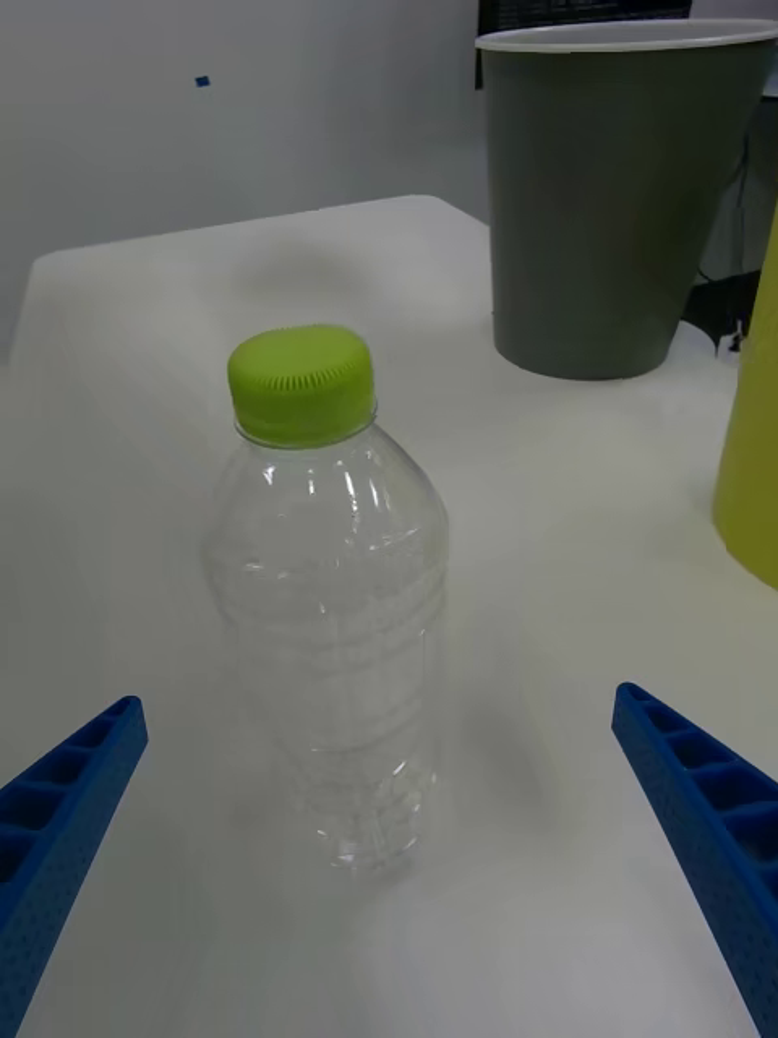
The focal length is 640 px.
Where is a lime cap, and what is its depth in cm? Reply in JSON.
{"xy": [312, 383], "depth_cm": 12.5}
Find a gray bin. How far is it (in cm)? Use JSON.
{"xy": [607, 179], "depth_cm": 41.8}
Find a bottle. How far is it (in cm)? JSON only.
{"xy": [328, 563], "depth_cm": 14.0}
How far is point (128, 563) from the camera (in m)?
0.390
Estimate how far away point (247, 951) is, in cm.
22.8
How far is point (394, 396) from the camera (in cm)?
53.2
